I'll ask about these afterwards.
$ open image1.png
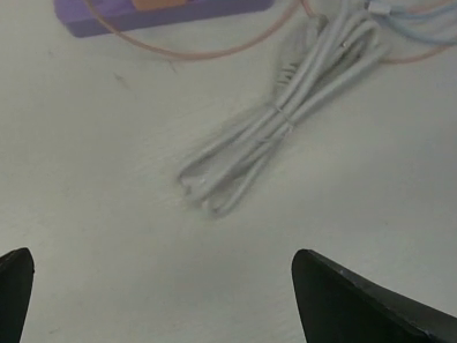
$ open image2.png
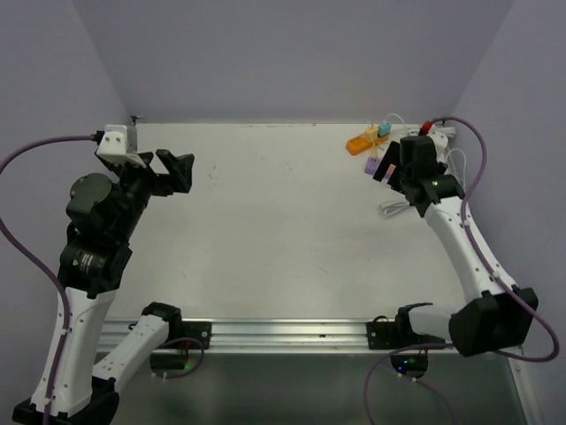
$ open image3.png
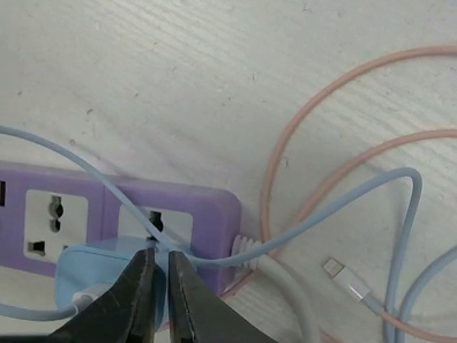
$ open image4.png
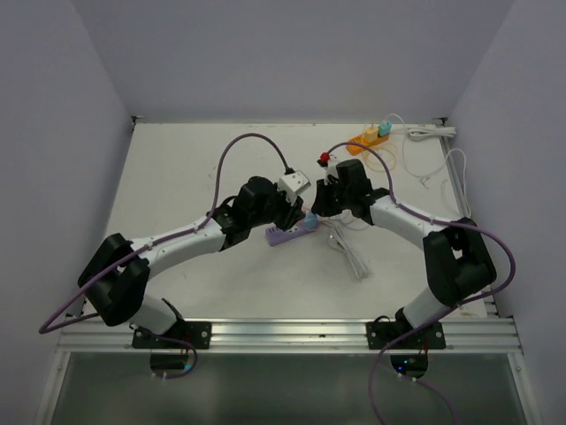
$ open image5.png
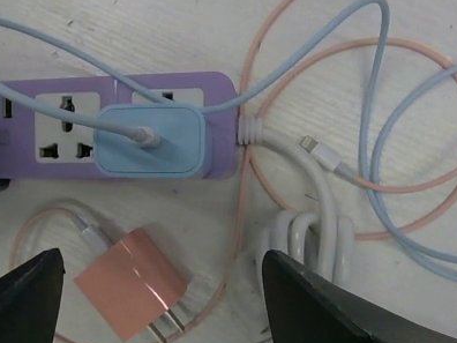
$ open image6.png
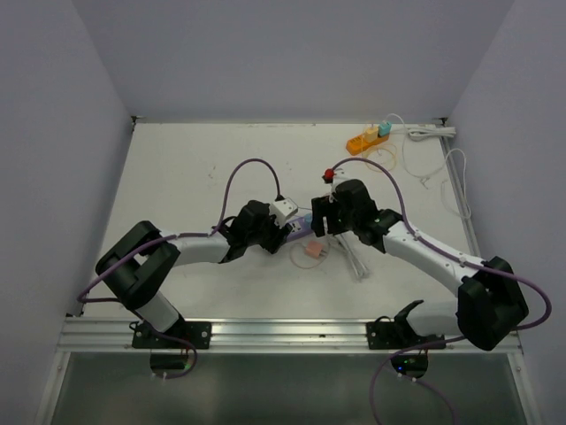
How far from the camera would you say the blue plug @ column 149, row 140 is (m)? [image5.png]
about 0.165 m
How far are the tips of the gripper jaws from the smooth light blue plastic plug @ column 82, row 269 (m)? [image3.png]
about 0.033 m
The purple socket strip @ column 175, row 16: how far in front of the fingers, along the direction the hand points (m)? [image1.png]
about 0.239 m
